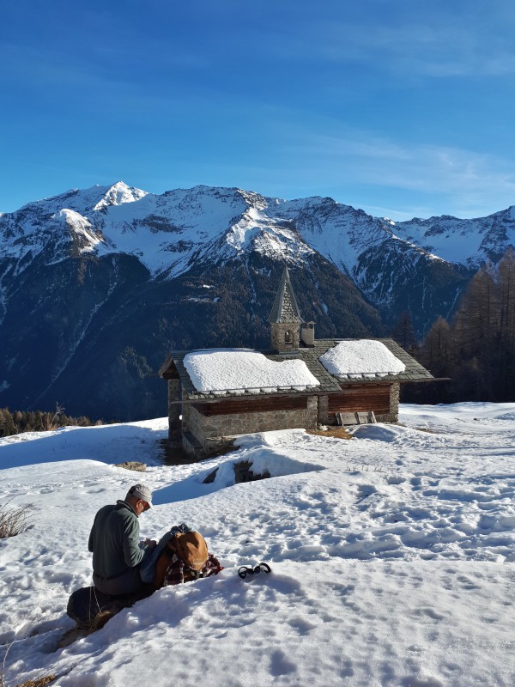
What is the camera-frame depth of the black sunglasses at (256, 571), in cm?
556.2
